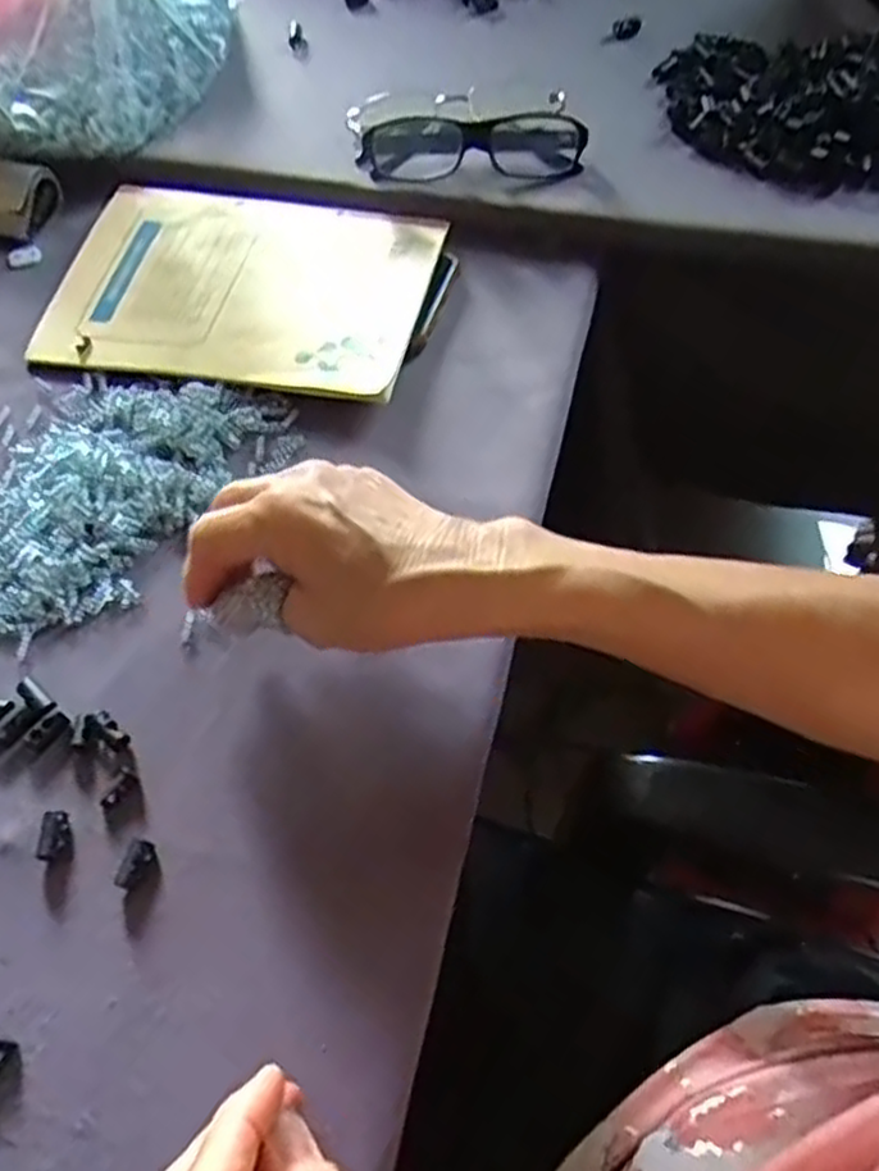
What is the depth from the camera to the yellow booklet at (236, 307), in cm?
49.4
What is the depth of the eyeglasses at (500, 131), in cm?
53.7
